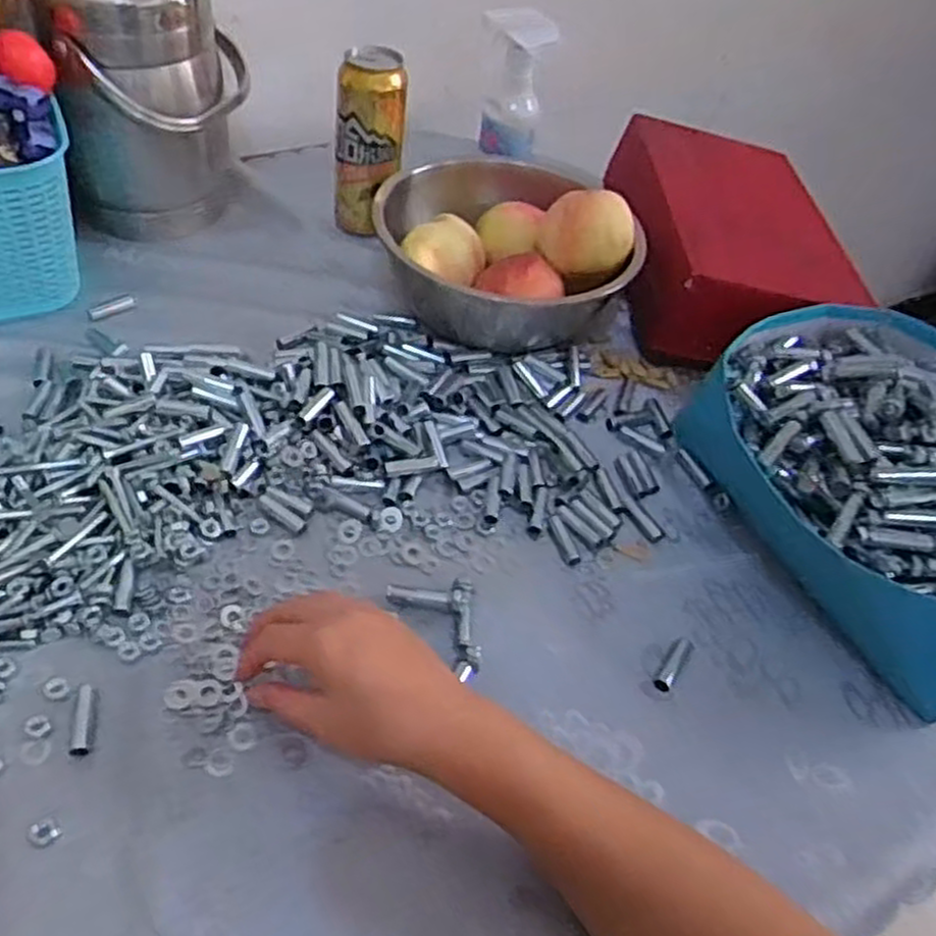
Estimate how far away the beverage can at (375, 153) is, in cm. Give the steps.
Endpoints: (373, 45), (367, 237)
Physical span ≈ 18.7 cm
Span in the image = √((373 - 367)² + (237 - 45)²) = 192 px
Focal length ≈ 810 px
Distance = focal length · physical span / span in the image = 810 · 18.7 / 192 = 78.9 cm
